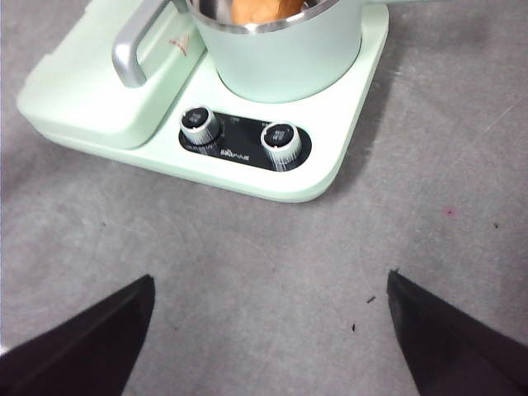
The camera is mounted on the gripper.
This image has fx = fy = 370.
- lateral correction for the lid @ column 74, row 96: Left
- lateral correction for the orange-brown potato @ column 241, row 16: Left
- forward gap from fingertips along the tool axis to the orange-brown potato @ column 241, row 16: 245 millimeters
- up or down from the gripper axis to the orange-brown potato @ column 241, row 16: Up
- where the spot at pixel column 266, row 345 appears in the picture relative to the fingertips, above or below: Below
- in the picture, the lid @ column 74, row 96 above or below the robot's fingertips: Above
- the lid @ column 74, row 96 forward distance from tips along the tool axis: 284 millimeters
